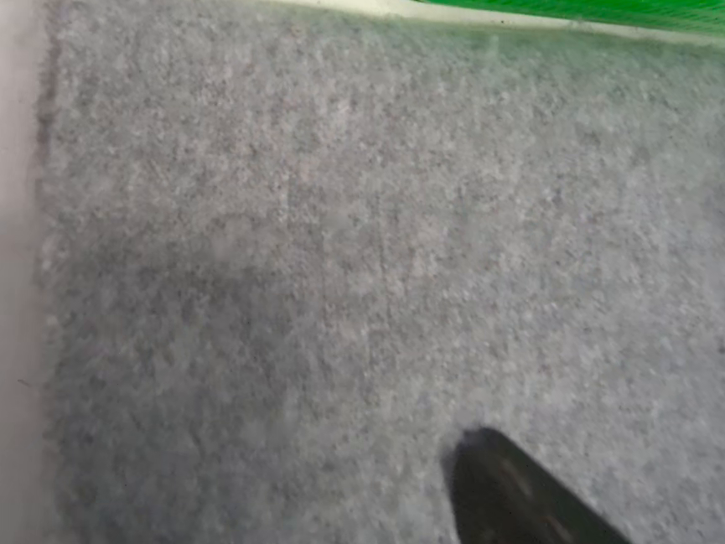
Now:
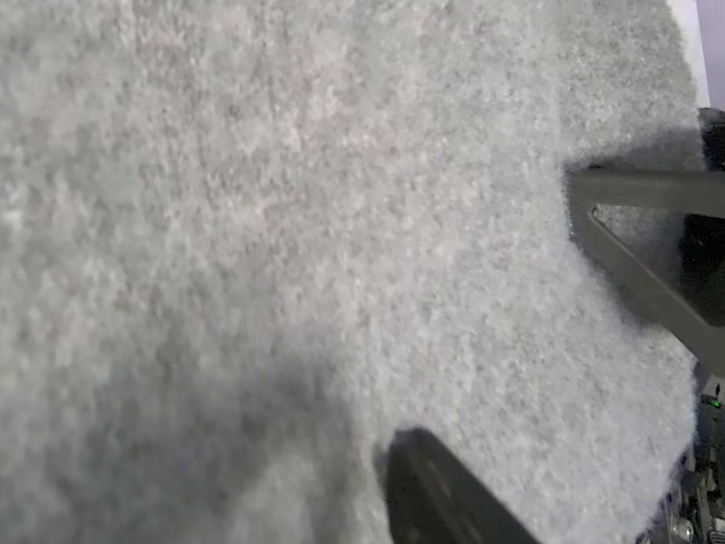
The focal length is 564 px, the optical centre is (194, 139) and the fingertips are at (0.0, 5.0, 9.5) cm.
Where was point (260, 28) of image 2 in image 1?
[375, 213]
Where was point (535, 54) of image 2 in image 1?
[677, 242]
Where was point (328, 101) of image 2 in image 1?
[430, 264]
